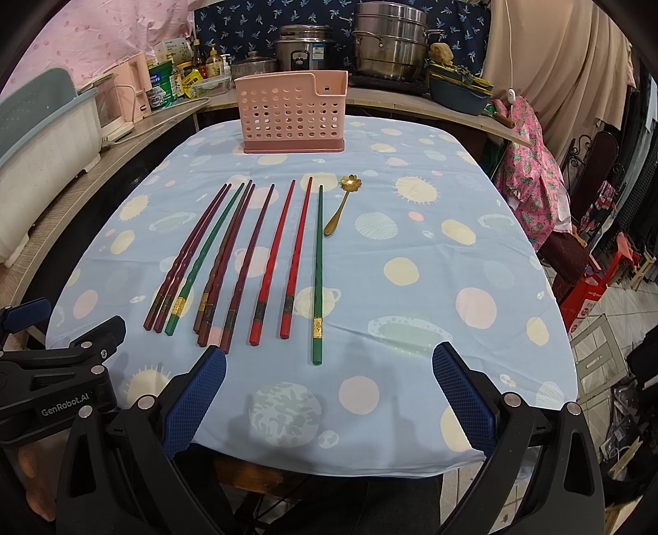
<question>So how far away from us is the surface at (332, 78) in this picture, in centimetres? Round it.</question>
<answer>35 cm.</answer>
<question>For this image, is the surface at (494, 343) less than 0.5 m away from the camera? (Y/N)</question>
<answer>Y</answer>
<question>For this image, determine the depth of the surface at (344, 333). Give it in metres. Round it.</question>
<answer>Estimated at 0.21 m.</answer>
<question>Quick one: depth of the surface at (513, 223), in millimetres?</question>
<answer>Estimated at 306 mm.</answer>
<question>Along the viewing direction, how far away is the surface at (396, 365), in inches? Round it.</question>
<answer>7 in from the camera.</answer>
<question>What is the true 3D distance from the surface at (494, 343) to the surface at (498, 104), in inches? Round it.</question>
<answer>47 in or so.</answer>
